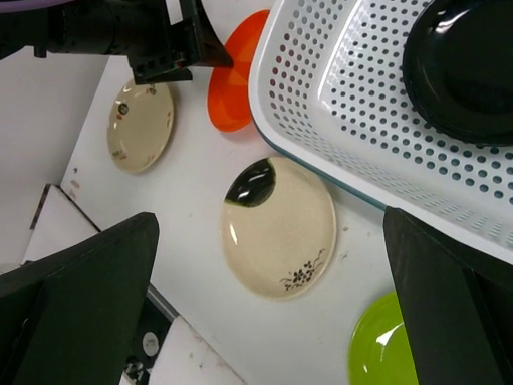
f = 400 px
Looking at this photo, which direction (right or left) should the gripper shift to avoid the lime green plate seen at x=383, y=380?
Left

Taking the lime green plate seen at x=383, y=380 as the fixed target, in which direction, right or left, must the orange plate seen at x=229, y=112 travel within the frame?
Right

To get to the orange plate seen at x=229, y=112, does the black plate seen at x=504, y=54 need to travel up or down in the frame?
Down

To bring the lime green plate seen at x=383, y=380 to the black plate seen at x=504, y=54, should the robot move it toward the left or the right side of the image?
Right

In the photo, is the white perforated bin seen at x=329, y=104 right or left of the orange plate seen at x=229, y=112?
Right

